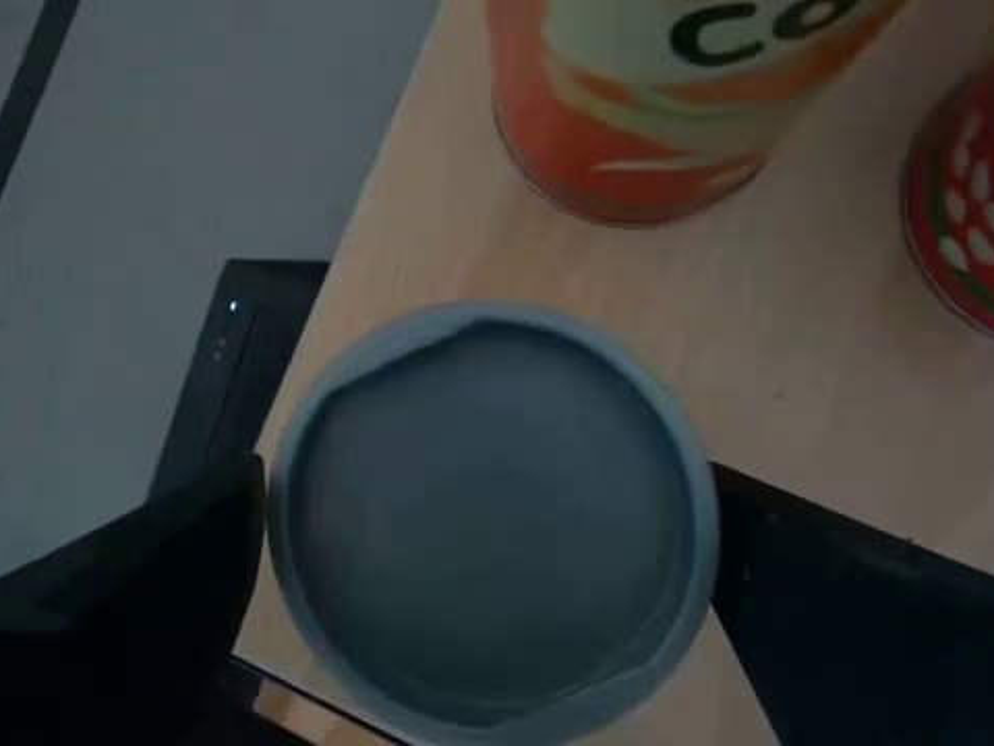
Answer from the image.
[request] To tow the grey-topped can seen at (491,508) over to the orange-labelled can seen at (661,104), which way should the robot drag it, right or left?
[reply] Right
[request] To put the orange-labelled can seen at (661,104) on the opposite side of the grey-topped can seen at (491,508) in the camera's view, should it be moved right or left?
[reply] Left
